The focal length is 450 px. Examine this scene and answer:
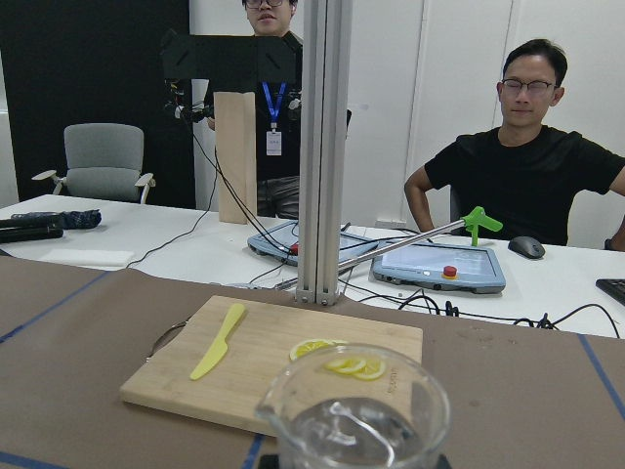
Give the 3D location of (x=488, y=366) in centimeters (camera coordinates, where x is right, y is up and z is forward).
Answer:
(23.2, -17.7, 59.8)

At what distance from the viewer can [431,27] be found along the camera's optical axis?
7.477ft

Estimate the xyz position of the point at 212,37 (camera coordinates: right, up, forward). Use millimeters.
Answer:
(-280, 541, 1251)

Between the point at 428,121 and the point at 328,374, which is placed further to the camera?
the point at 428,121

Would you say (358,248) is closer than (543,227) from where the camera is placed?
Yes

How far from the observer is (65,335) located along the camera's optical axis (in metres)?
0.638

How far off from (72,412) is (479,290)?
32.11 inches

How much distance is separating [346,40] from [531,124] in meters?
1.068

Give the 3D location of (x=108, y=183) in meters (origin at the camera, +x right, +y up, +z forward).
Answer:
(-1.148, 0.279, 2.533)

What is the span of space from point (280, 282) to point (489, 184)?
3.017 ft

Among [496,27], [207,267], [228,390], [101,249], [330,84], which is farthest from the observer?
[496,27]

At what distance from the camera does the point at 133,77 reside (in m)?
2.518

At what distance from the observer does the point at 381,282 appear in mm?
1050

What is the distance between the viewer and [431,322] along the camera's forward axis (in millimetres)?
693

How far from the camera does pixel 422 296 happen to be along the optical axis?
0.795 metres

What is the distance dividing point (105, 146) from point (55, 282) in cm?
199.8

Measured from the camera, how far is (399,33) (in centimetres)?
232.1

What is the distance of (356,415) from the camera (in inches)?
6.99

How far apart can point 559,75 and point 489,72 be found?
0.991 metres

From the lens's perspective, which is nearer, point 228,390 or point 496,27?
point 228,390

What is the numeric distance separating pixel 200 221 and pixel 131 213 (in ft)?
0.816

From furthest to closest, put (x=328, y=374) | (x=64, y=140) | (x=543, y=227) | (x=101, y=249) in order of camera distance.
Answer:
(x=64, y=140) → (x=543, y=227) → (x=101, y=249) → (x=328, y=374)

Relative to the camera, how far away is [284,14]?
1.485 metres
